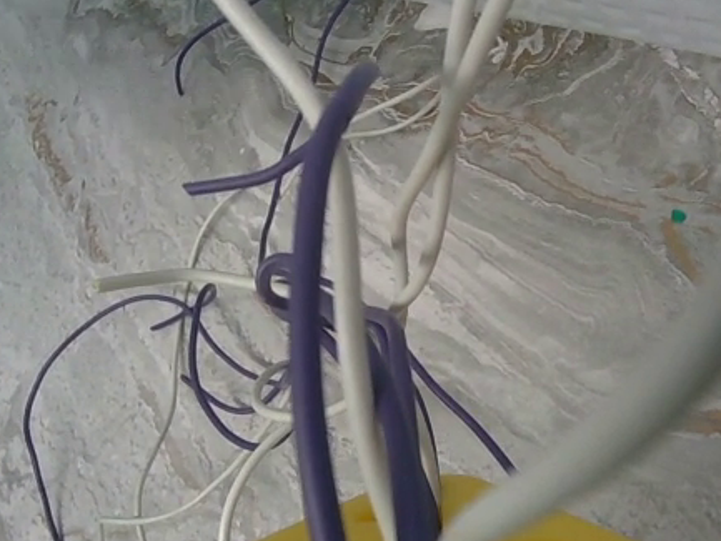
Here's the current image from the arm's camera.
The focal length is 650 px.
<question>If I'm looking through this camera, how far away is point (114, 430), in inches?</question>
<answer>9</answer>
<question>Can you tell if point (114, 114) is closer to the camera than point (693, 147)?</question>
<answer>no</answer>
<question>Determine the distance from point (114, 114) to point (395, 15). Measure in inches.</question>
<answer>6</answer>
<question>Say which is more distant from the camera: point (631, 158) or point (395, 15).</question>
<answer>point (395, 15)</answer>
<question>Now find how far point (114, 430) is from point (631, 158). Measure in inches.</question>
<answer>8</answer>
